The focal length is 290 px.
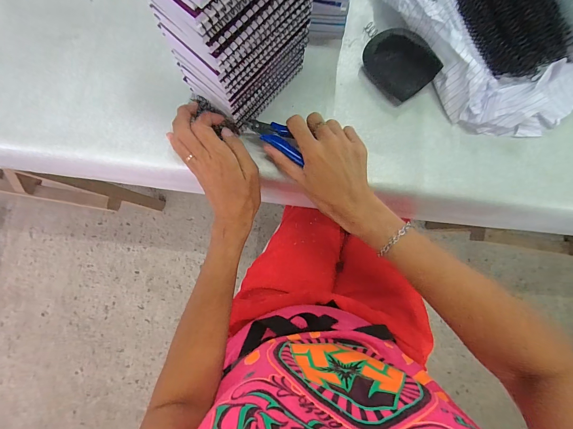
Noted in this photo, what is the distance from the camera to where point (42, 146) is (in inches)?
15.10

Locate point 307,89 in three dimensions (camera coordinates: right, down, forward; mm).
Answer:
(28, -168, 389)

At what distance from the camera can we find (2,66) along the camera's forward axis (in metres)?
0.400

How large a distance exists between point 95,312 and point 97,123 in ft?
3.338

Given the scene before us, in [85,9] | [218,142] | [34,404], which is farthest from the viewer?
[34,404]

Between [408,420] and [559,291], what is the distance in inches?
52.79

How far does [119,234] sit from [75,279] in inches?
9.60

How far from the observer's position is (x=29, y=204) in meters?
1.142

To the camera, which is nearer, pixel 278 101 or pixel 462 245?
pixel 278 101

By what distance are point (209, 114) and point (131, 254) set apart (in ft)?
3.350

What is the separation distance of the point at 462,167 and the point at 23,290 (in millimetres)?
1526

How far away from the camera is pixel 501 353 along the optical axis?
273 mm

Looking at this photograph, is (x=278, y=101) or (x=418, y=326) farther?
(x=418, y=326)

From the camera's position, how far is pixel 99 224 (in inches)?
46.27

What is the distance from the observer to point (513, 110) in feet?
1.091

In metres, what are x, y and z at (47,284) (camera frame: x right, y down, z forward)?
(-0.945, 0.278, 1.144)

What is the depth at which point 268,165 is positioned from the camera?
37.1 centimetres

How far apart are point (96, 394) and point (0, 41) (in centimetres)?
115.4

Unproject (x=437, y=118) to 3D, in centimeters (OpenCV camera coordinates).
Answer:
(19.4, -12.4, 37.1)

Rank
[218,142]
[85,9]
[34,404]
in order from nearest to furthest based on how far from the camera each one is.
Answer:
[218,142] → [85,9] → [34,404]

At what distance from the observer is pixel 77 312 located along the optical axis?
3.686 feet

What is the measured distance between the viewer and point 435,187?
36.2 centimetres

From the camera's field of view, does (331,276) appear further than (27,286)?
No
